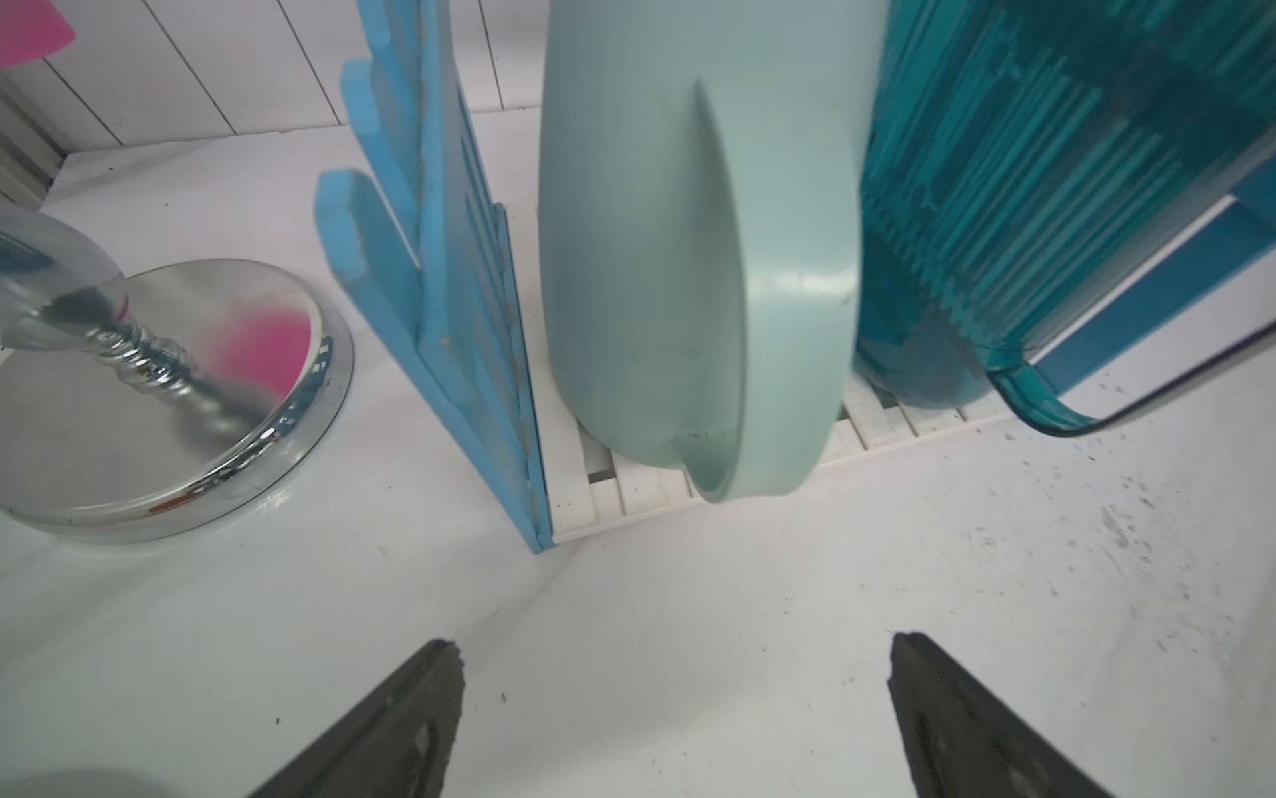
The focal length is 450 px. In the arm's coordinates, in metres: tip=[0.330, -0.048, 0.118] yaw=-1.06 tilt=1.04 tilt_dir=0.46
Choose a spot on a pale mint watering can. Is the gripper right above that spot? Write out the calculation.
Pale mint watering can: at (706, 120)
Spot straight below the gripper: (632, 675)
Error right in the image ≈ 0.006 m
Error up in the image ≈ 0.087 m
Image right, in the arm's axes = (cos(yaw), sin(yaw)) = (cos(-1.06), sin(-1.06)) = (0.489, -0.872)
Image up, in the arm's axes = (-sin(yaw), cos(yaw)) = (0.872, 0.489)
Move = error right × image right + error up × image up = 0.006 × (0.489, -0.872) + 0.087 × (0.872, 0.489) = (0.079, 0.037) m
New position = tip + move = (0.330, -0.048) + (0.079, 0.037) = (0.409, -0.011) m
Length of the move = √(0.079² + 0.037²) = 0.087 m
Lined up (within 0.02 m)? 0.087 ≥ 0.02, so no
